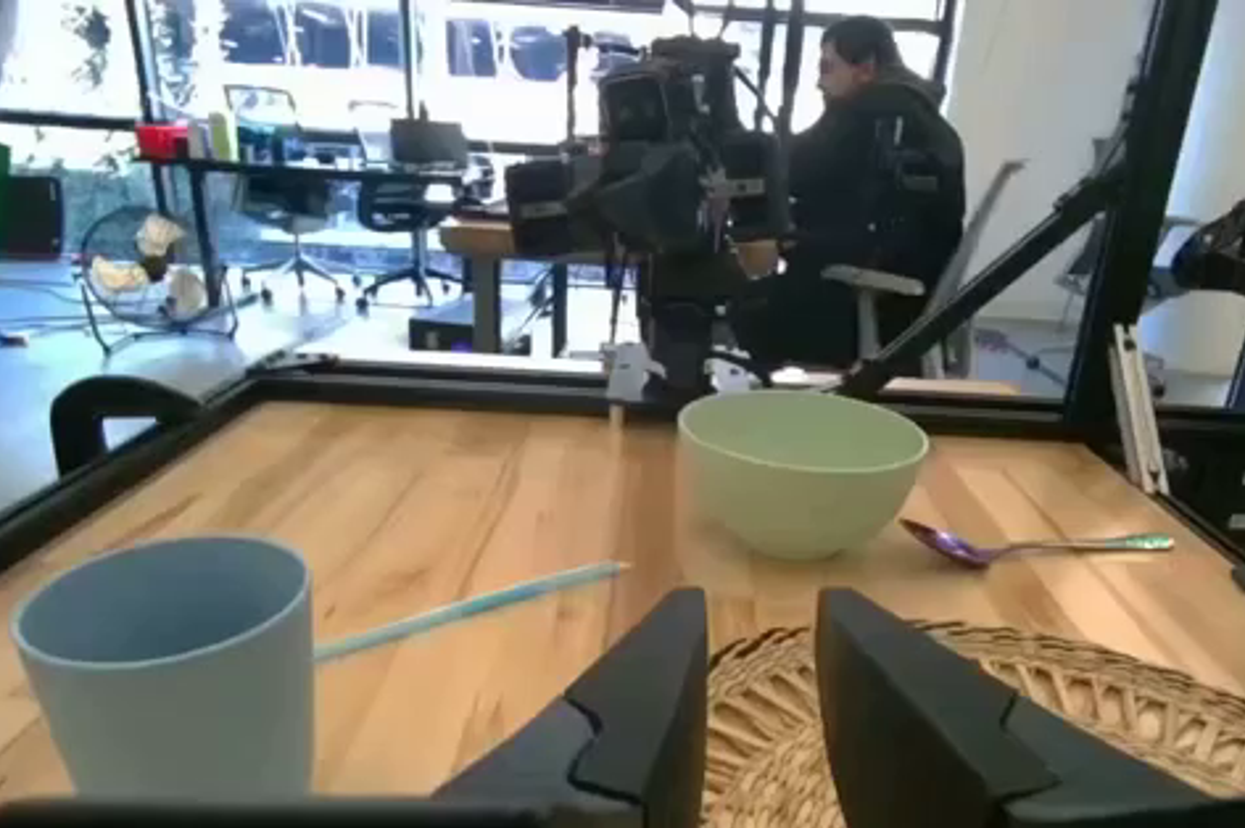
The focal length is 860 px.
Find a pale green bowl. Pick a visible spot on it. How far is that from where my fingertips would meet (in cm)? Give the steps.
Where the fingertips would meet: pixel (768, 633), depth ≈ 11.0 cm
Pale green bowl: pixel (821, 491), depth ≈ 47.8 cm
Forward = object depth − fingertip depth = 47.8 − 11.0 = 36.8 cm
Right of the fingertips ≈ 6.4 cm
Down from the fingertips ≈ -1.4 cm
Total distance = √(forward² + right² + down²) = √(36.8² + 6.4² + (-1.4)²) = 37.4 cm
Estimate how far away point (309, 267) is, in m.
4.517
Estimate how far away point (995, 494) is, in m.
0.654
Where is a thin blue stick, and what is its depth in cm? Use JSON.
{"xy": [597, 570], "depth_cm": 50.4}
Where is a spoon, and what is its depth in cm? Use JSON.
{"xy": [950, 544], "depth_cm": 54.3}
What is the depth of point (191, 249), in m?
4.375
